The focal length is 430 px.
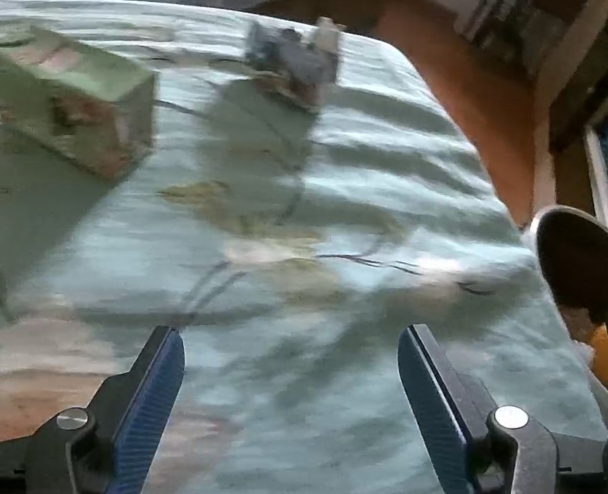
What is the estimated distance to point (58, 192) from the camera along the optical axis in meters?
0.168

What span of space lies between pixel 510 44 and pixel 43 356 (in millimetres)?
2269

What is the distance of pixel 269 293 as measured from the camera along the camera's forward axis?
17.0 cm

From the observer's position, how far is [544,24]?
1.684m

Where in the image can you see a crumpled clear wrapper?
(294, 66)

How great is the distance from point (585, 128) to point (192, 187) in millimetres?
1195

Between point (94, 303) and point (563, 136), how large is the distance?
1297mm

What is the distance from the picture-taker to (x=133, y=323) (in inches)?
5.75

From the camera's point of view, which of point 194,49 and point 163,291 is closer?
point 163,291

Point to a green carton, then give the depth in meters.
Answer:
[75,110], 0.153 meters

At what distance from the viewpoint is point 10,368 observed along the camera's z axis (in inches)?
4.72

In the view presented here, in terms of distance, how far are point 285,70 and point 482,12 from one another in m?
2.036

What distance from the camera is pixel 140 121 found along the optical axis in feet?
0.564

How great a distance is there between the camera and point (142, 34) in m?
0.258

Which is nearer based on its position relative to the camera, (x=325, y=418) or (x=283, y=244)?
(x=325, y=418)

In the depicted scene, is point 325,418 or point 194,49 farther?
point 194,49

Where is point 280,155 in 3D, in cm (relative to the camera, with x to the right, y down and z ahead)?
(-1.2, -4.6, 22.1)

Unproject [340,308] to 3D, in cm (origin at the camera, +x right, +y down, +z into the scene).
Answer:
(1.4, 2.4, 17.3)

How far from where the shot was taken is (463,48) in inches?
71.16
